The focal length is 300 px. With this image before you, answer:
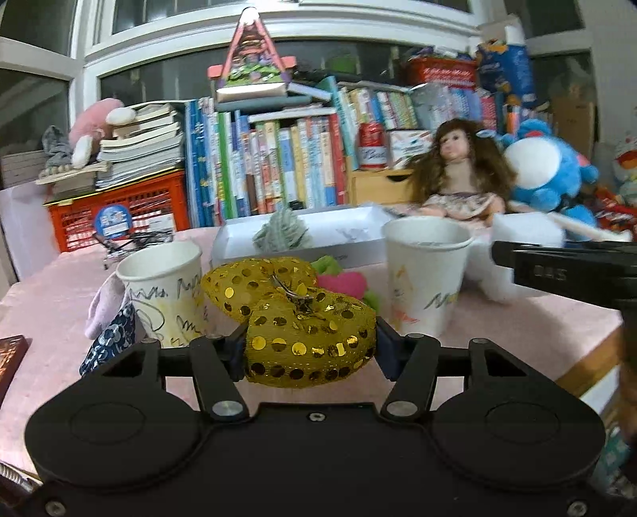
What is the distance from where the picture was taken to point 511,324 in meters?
0.235

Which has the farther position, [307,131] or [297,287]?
[307,131]

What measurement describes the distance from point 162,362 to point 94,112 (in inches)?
27.78

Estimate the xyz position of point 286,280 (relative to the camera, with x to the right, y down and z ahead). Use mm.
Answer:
(-18, 17, 167)

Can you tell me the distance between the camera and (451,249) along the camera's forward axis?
0.657 ft

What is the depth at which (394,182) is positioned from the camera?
2.307 feet

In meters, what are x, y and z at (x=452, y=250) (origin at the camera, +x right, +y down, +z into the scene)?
(0.099, 0.000, 0.201)

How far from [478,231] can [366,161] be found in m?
0.313

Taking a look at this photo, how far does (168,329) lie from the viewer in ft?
0.681

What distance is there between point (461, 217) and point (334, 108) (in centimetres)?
37.8

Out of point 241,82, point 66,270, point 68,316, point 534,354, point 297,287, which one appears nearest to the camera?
point 297,287

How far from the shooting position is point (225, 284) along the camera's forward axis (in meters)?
0.166

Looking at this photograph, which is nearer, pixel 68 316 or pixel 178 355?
pixel 178 355

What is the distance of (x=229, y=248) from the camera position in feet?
1.597

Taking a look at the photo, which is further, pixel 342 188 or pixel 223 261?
pixel 342 188

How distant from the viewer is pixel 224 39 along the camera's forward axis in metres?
0.674

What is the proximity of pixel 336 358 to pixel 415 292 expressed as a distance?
127 millimetres

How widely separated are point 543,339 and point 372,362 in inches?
6.46

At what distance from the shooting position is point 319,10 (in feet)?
2.159

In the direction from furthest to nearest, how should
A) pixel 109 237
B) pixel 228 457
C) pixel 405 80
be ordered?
1. pixel 405 80
2. pixel 109 237
3. pixel 228 457

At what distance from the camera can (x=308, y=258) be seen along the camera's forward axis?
1.207ft

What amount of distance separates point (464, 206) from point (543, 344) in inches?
16.13

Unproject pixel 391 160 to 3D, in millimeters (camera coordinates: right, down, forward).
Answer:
(182, -223, 689)
